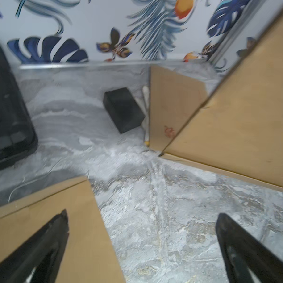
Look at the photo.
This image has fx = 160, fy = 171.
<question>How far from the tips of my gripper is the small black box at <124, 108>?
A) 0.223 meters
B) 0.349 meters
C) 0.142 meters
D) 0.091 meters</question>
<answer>B</answer>
